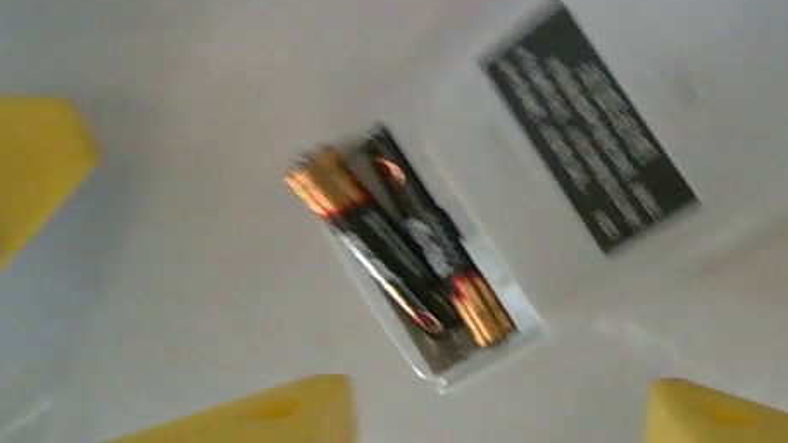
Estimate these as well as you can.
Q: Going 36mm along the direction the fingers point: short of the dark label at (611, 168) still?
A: no
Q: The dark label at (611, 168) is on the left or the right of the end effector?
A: right
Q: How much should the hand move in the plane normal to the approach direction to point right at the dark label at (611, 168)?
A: 17mm to the right / 26mm up
